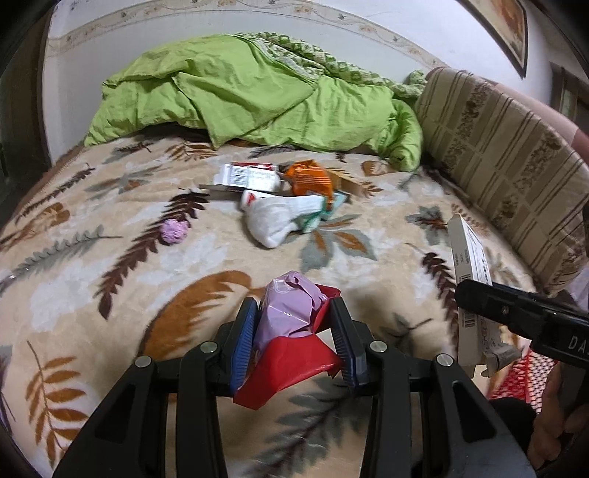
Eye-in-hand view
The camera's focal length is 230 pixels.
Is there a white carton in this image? Yes.
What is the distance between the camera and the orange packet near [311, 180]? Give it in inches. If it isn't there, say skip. 11.5 inches.
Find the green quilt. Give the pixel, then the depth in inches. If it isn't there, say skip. [257, 96], 18.1 inches
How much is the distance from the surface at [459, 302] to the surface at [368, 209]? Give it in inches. 11.4 inches.
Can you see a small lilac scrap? Yes.
